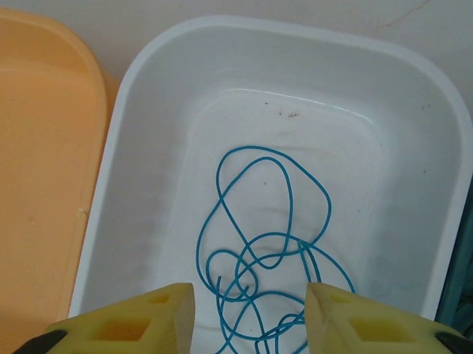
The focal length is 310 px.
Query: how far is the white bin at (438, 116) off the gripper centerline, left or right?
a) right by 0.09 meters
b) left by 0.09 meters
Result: a)
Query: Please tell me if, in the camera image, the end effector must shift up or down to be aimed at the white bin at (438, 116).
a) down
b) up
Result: b)
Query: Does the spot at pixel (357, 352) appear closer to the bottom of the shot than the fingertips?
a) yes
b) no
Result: a)
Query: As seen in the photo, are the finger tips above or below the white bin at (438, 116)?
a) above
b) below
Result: b)
